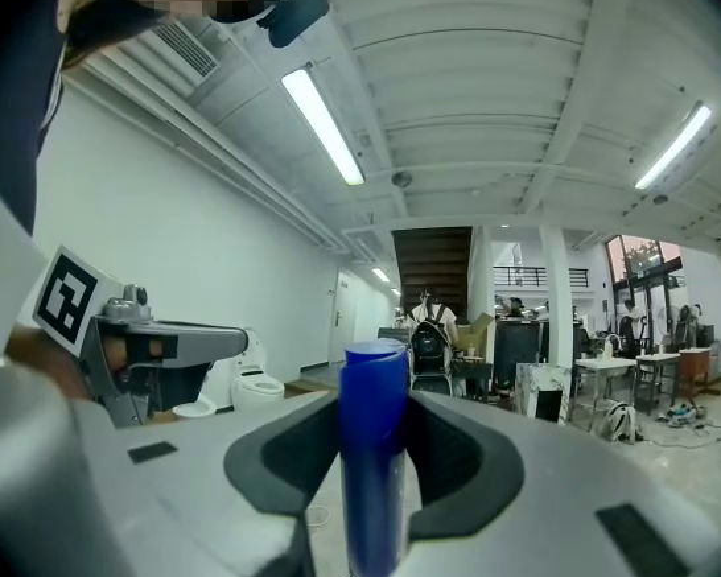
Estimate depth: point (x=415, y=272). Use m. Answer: 3.920m from the camera.
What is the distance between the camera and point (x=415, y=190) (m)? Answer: Maybe 2.459m.
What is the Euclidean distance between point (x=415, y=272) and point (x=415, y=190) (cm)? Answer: Roughly 180.7cm.
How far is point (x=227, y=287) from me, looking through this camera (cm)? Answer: Somewhere near 207.9cm.
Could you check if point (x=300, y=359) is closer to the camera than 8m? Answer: Yes.
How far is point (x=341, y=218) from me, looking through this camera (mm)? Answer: Roughly 3271mm.
